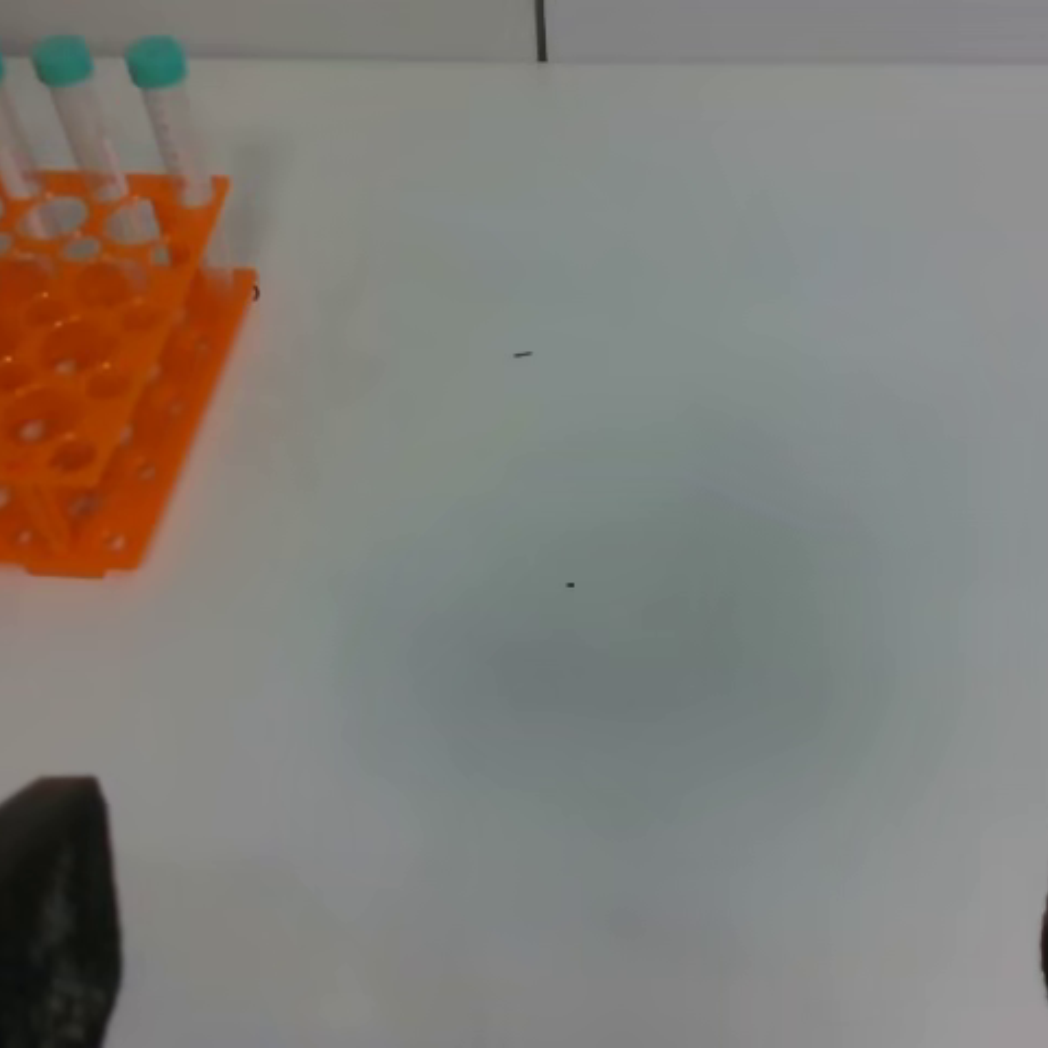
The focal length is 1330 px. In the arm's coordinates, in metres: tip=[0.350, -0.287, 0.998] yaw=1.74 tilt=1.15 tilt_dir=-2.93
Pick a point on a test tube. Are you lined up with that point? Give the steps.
Test tube: pixel (153, 60)
Where the gripper would land if lowered straight down: below the image
Offset right in the image: about -0.139 m
Offset up in the image: about 0.390 m
Image right, in the arm's axes = (cos(yaw), sin(yaw)) = (cos(1.74), sin(1.74)) = (-0.168, 0.986)
Image up, in the arm's axes = (-sin(yaw), cos(yaw)) = (-0.986, -0.168)
Move = offset right * image right + offset up * image up = -0.139 * (-0.168, 0.986) + 0.390 * (-0.986, -0.168) = (-0.361, -0.203) m
Goal = tip + move = (0.350, -0.287) + (-0.361, -0.203) = (-0.011, -0.490) m
Length of the move = sqrt((-0.361)^2 + (-0.203)^2) = 0.414 m
Lined up (within 0.02 m)? 0.414 >= 0.02, so no
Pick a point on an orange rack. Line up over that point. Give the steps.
Orange rack: pixel (27, 376)
Where the gripper would land if lowered straight down: below the image
Offset right in the image: about -0.189 m
Offset up in the image: about 0.305 m
Image right, in the arm's axes = (cos(yaw), sin(yaw)) = (cos(1.74), sin(1.74)) = (-0.168, 0.986)
Image up, in the arm's axes = (-sin(yaw), cos(yaw)) = (-0.986, -0.168)
Move = offset right * image right + offset up * image up = -0.189 * (-0.168, 0.986) + 0.305 * (-0.986, -0.168) = (-0.269, -0.238) m
Goal = tip + move = (0.350, -0.287) + (-0.269, -0.238) = (0.081, -0.525) m
Length of the move = sqrt((-0.269)^2 + (-0.238)^2) = 0.359 m
Lined up to begin with (within 0.02 m)? 0.359 >= 0.02, so no
